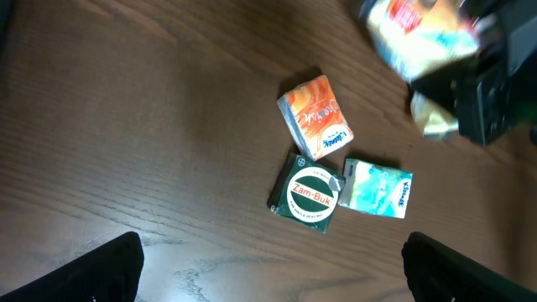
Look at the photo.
**Would you be wrong to say the packet seen at (375, 194) is in neither the centre nor the right of the picture?
1: yes 2: no**
1

**Sweeping your gaze down the frame from its upper edge, which would you notice first, the packet seen at (375, 194) or the orange pack?
1: the orange pack 2: the packet**
1

**If this photo were rotated 180 degrees, would the packet seen at (375, 194) end up right of centre?
1: yes 2: no**
2

